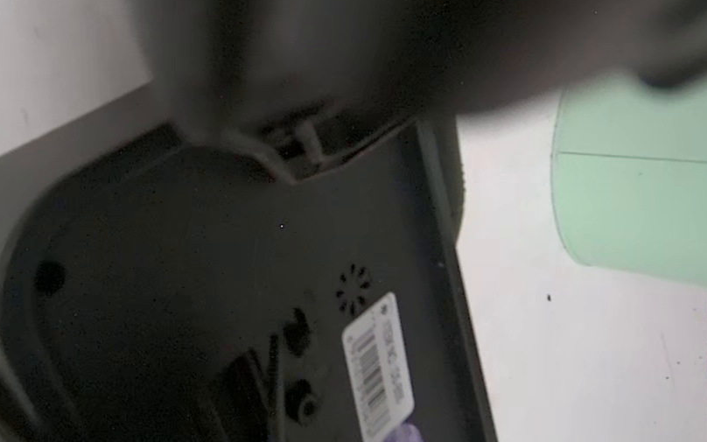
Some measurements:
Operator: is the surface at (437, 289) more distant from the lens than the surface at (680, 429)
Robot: no
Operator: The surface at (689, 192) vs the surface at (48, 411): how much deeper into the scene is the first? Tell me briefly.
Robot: Around 0.172 m deeper.
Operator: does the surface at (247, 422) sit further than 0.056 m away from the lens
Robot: yes
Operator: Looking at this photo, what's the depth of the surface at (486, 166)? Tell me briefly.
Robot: The surface at (486, 166) sits about 0.241 m away.
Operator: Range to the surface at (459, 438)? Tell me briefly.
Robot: About 0.175 m from the camera.
